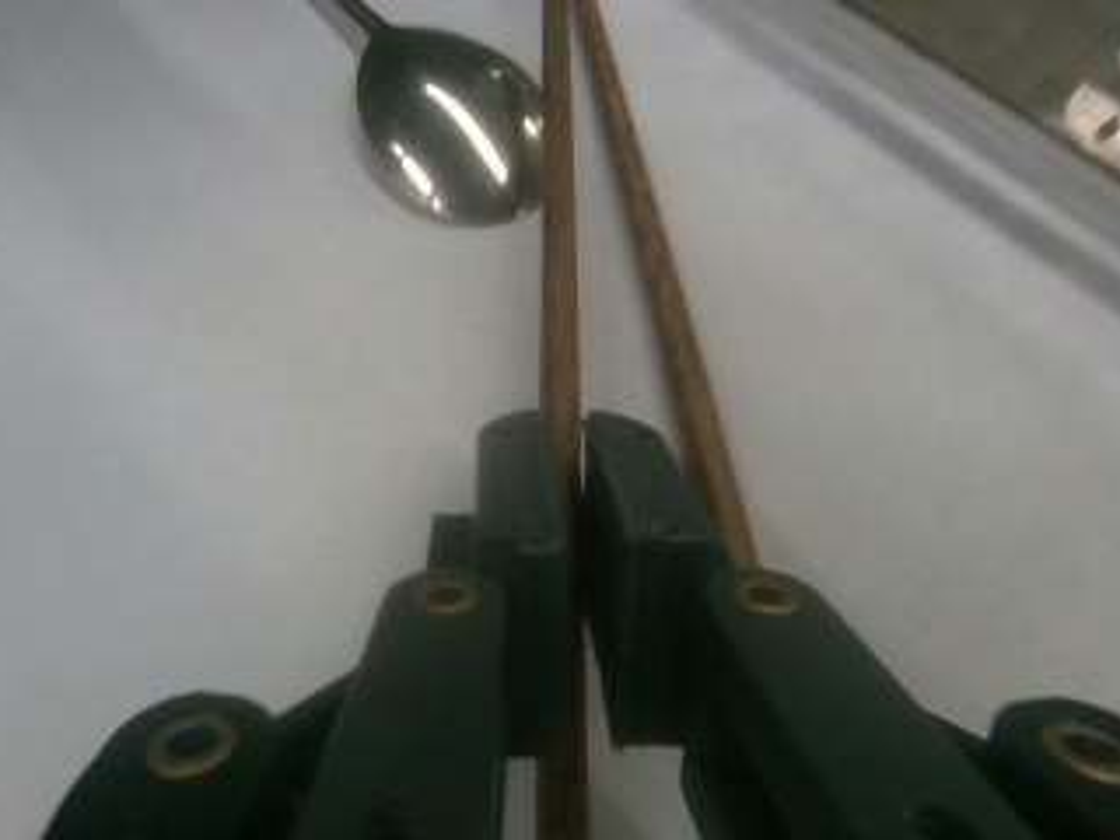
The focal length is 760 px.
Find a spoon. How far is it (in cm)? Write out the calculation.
Location: (449, 96)
Opposite edges: (362, 123), (537, 88)
Span in the image = √((537 − 362)² + (123 − 88)²) = 178 px
Physical span ≈ 3.7 cm
Depth = focal length × physical span / span in the image = 760 × 3.7 / 178 = 15.8 cm
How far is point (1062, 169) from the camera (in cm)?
15.0
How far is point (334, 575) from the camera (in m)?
0.117
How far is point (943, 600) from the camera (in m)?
0.114
